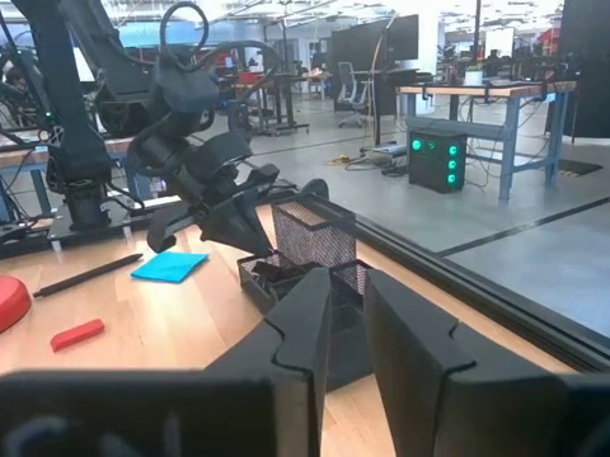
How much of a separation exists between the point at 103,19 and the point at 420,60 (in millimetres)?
3741

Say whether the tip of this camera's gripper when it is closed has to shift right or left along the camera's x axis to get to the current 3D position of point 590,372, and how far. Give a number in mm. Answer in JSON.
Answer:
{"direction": "right", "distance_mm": 215}

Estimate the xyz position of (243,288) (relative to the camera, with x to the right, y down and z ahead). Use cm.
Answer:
(-7.5, 7.3, 50.3)

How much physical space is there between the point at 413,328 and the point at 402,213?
3.017m

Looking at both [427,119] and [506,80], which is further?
[427,119]

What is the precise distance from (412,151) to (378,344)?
141.37 inches

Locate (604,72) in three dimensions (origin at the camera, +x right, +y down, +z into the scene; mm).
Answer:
(3083, -1602, 4165)

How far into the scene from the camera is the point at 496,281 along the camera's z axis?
2057 mm

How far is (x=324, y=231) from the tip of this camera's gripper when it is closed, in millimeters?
310

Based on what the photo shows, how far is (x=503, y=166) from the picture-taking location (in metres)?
3.129

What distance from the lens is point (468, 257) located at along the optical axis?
2325mm

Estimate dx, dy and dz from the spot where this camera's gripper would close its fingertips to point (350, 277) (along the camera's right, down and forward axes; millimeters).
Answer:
(35, 33, 319)

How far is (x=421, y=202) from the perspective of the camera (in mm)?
3208

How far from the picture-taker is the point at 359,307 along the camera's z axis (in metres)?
0.423

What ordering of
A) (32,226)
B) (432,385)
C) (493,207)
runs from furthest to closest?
1. (493,207)
2. (32,226)
3. (432,385)

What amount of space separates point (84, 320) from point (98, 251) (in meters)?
0.204

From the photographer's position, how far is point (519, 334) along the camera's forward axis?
14.80 inches

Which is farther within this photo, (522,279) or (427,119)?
(427,119)

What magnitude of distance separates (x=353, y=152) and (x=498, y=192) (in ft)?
5.236

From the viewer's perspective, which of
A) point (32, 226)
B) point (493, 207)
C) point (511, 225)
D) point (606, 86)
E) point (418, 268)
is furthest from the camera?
point (606, 86)

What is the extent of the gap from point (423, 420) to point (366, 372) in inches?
11.42

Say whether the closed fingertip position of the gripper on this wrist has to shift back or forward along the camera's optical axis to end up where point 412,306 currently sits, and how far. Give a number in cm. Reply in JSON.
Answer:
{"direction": "back", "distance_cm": 2.8}

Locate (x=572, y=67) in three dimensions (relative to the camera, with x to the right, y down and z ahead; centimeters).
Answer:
(208.0, -125.0, 314.9)

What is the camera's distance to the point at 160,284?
528mm

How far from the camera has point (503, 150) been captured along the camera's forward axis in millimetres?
3095

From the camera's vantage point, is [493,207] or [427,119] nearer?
[493,207]

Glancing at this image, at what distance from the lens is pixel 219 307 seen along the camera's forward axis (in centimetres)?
46.7
